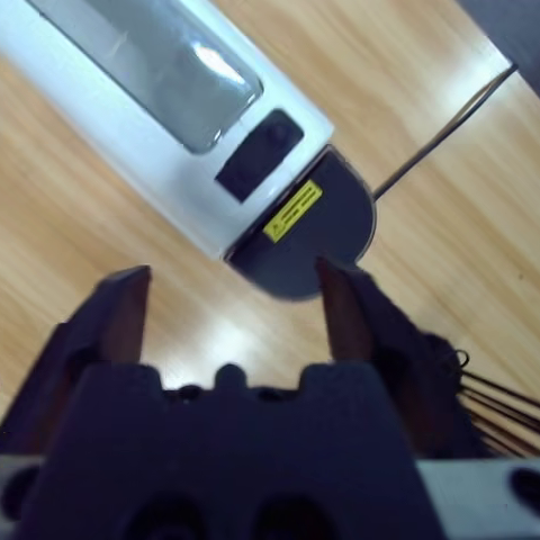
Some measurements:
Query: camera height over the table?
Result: about 15.2 in
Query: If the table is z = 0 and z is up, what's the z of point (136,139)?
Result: about 8.1 in
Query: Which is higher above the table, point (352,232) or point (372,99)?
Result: point (352,232)
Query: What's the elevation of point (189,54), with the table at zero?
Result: about 8.4 in
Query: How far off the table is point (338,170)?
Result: about 6.6 in
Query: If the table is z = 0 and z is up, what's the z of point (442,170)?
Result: about 0.0 in
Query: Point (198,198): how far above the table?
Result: about 8.1 in
